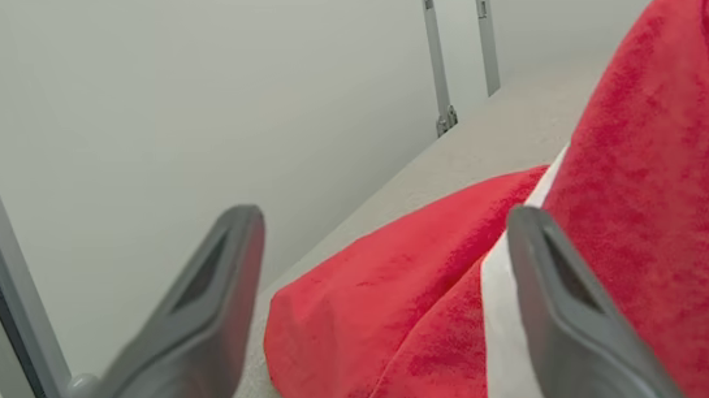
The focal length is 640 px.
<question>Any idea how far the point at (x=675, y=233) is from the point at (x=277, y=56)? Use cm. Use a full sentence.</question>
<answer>A string stretched from the point at (x=675, y=233) to the point at (x=277, y=56) would measure 88.7 cm.</answer>
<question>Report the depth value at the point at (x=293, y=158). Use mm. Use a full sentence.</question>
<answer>Measured from the camera, the point at (x=293, y=158) is 1031 mm away.</answer>
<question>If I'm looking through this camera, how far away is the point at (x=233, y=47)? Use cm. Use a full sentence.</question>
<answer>The point at (x=233, y=47) lies at roughly 90.5 cm from the camera.</answer>
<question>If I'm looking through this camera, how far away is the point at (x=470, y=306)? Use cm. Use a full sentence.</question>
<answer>The camera is separated from the point at (x=470, y=306) by 32.5 cm.</answer>
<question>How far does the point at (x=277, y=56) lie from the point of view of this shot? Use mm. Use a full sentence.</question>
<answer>The camera is separated from the point at (x=277, y=56) by 993 mm.</answer>
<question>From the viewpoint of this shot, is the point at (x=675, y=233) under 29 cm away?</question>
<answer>Yes.</answer>
